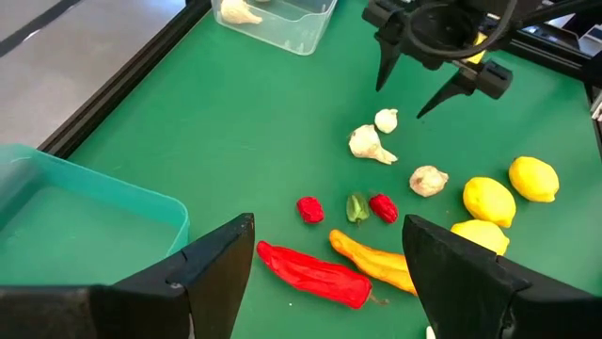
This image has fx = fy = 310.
<question>i need the depth for pixel (18,85)</question>
<answer>139.8 centimetres</answer>
<question>How far does pixel (110,111) lie from the point of view of this shot?</question>
<answer>38.3 centimetres</answer>
<question>What's the additional depth of pixel (84,38) compared with pixel (181,144)?</question>
<answer>123.5 centimetres</answer>
<question>Taking 40 centimetres as the threshold, is pixel (540,95) beyond it from the camera?</question>
<answer>Yes</answer>
<question>For this image, determine the depth of pixel (20,198).</question>
<answer>30.2 centimetres</answer>
<question>depth of pixel (244,33)</question>
<answer>50.4 centimetres</answer>
<question>Say how far pixel (181,144) is from pixel (20,198).</question>
<answer>16.4 centimetres</answer>
<question>I need the actual distance from pixel (244,33) to pixel (540,95), not the on-screen one.</question>
<answer>55.8 centimetres</answer>
